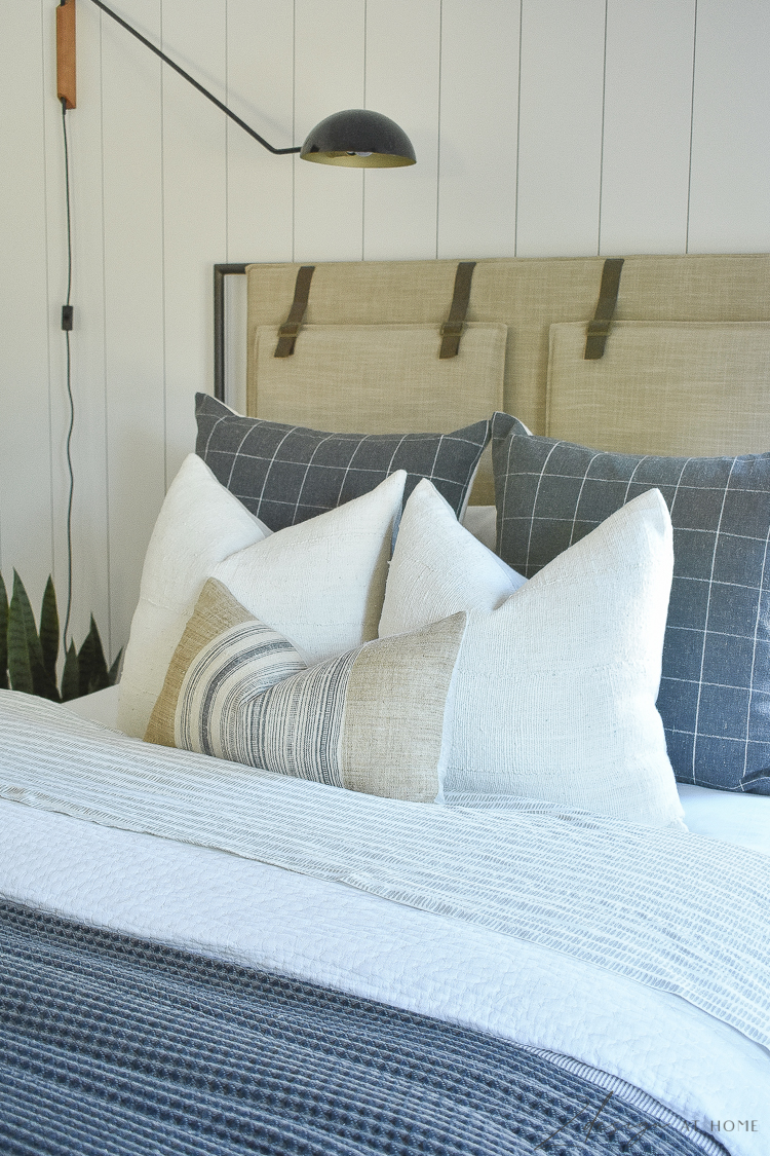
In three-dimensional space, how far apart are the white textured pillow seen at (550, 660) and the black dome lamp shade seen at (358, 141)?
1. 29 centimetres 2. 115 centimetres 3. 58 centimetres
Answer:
2. 115 centimetres
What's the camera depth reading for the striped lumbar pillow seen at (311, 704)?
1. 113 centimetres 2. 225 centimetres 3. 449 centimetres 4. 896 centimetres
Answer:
2. 225 centimetres
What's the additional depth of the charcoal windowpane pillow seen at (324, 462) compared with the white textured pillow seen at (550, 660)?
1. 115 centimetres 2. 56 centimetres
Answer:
2. 56 centimetres
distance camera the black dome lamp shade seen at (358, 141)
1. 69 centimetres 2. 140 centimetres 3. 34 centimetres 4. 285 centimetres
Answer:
4. 285 centimetres
